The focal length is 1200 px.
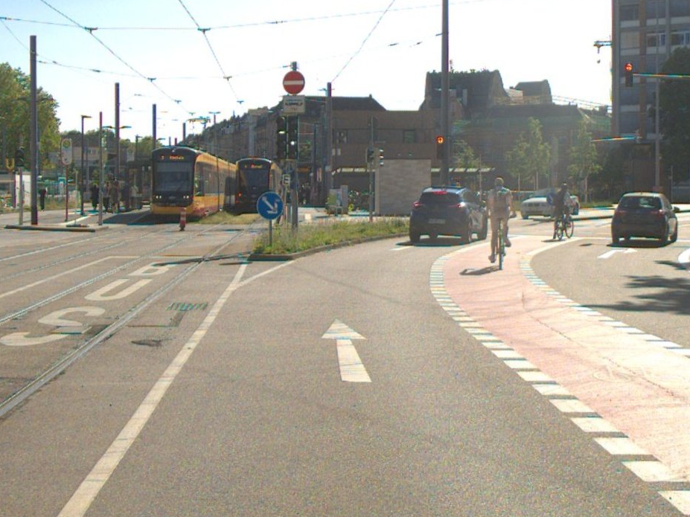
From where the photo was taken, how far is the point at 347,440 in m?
7.51

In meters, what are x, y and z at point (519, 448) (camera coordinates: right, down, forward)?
(1.06, 1.10, 7.40)

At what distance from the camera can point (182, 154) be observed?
56774 mm

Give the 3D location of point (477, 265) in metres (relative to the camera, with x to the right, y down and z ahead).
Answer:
(2.83, 0.15, 25.64)

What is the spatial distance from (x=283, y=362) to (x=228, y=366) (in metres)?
0.57

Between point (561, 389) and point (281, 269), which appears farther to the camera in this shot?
point (281, 269)

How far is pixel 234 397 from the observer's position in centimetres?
909

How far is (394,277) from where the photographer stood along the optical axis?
22247 mm

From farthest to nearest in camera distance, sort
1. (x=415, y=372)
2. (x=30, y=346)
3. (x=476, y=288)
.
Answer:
1. (x=476, y=288)
2. (x=30, y=346)
3. (x=415, y=372)

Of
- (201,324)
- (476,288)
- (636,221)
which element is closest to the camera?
(201,324)

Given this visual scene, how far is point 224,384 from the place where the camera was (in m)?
9.67

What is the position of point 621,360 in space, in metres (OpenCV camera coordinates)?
(2.57, 0.90, 11.21)

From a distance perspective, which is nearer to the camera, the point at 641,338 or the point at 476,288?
the point at 641,338

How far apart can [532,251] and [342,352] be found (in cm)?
2036

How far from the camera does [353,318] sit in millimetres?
15060

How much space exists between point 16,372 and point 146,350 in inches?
64.1

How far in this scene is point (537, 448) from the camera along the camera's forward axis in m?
7.38

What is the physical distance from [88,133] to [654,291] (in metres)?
42.7

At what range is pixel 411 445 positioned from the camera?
7440 mm

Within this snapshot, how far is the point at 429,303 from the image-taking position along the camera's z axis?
16992 millimetres

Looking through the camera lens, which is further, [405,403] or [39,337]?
[39,337]

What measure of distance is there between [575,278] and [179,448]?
16.1 meters

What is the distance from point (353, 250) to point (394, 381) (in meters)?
20.4
